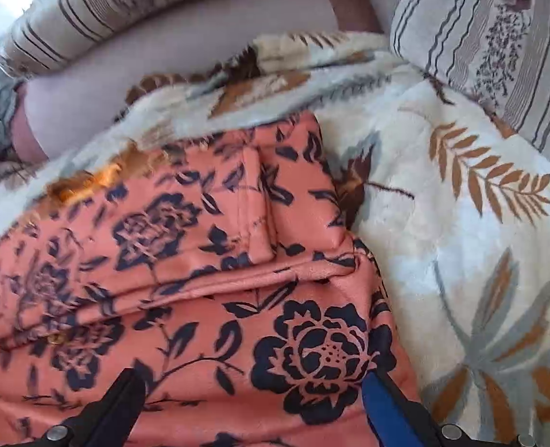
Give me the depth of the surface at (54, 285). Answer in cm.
19.8 centimetres

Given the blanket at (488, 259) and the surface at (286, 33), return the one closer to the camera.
The blanket at (488, 259)

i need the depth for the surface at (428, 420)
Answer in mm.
65 millimetres

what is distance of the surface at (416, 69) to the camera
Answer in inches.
15.2 inches

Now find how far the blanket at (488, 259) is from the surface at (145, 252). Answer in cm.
23.9 centimetres

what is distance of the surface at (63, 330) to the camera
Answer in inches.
6.8 inches

